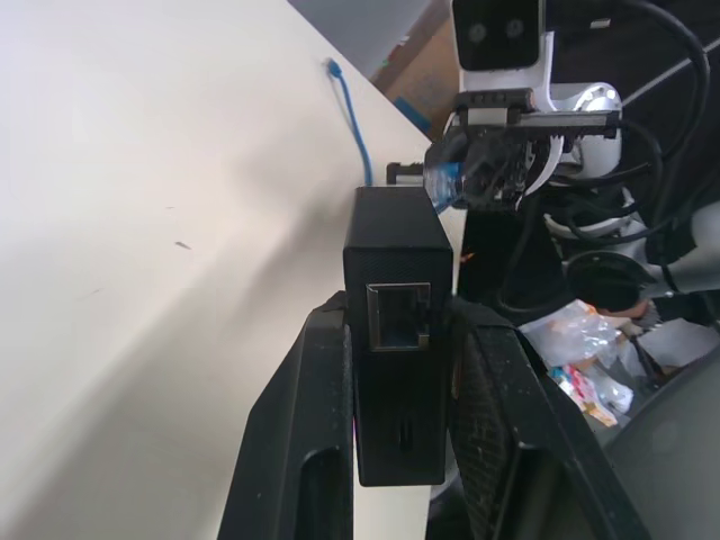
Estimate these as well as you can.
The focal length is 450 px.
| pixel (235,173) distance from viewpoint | 10.8 inches. |
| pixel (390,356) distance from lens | 3.4 inches. |
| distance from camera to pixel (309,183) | 12.8 inches. |
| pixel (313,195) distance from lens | 12.6 inches. |
